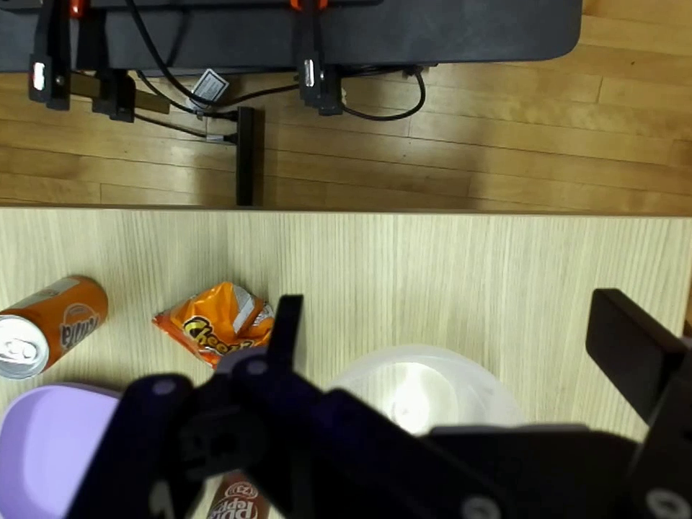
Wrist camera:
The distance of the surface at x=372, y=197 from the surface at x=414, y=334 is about 0.725 meters.
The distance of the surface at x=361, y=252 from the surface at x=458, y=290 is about 0.099 meters.
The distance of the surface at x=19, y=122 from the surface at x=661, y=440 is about 1.379 meters.
